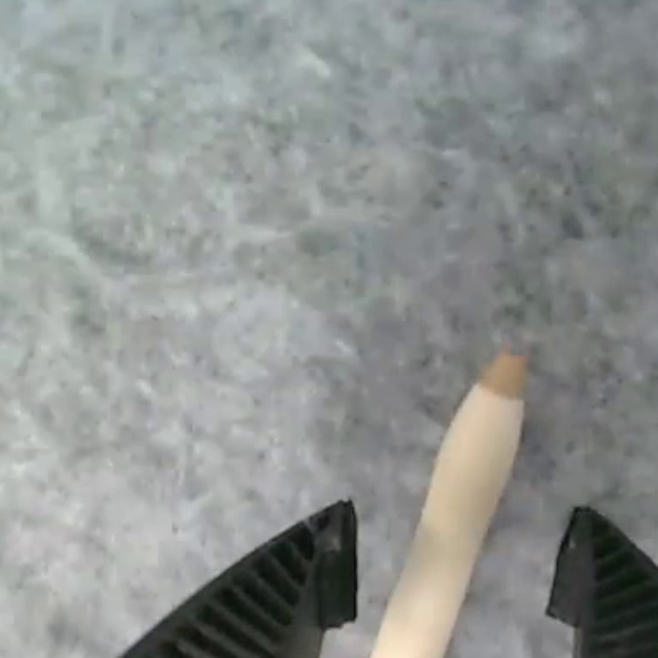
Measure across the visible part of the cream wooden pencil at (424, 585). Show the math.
True size ≈ 1.1 cm
Opposite edges: (401, 578), (463, 599)
Size in the image = √((463 - 401)² + (599 - 578)²) = 65 px
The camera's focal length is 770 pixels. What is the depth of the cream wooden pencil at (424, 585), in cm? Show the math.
Distance = focal length × true size / size in the image = 770 × 1.1 / 65 = 13.0 cm
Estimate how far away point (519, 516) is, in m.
0.126
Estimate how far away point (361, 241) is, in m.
0.121
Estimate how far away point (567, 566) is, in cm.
11.8
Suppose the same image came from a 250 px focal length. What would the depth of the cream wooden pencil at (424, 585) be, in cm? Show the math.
Distance = focal length × true size / size in the image = 250 × 1.1 / 65 = 4.2 cm
